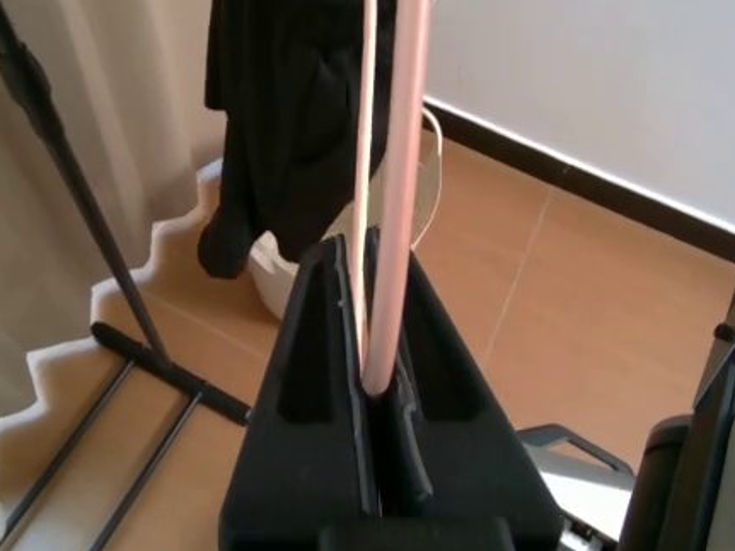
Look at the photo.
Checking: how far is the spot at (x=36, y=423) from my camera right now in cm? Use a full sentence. From where the picture was taken, the spot at (x=36, y=423) is about 107.8 cm away.
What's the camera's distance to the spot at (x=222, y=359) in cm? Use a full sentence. The distance between the lens and the spot at (x=222, y=359) is 120.0 cm.
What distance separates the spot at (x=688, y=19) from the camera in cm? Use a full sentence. The range from the camera to the spot at (x=688, y=19) is 110.0 cm.
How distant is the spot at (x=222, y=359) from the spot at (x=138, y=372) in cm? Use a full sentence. The distance from the spot at (x=138, y=372) to the spot at (x=222, y=359) is 18.0 cm.
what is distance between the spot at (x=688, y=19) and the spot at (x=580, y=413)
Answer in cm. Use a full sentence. The estimated distance from the spot at (x=580, y=413) to the spot at (x=688, y=19) is 80.2 cm.
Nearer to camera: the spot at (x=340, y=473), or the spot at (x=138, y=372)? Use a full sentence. Of the two, the spot at (x=340, y=473) and the spot at (x=138, y=372), the one nearest the camera is the spot at (x=340, y=473).
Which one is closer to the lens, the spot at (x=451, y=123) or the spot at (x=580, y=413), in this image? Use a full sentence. In the comparison between the spot at (x=451, y=123) and the spot at (x=580, y=413), the closer to the camera is the spot at (x=580, y=413).
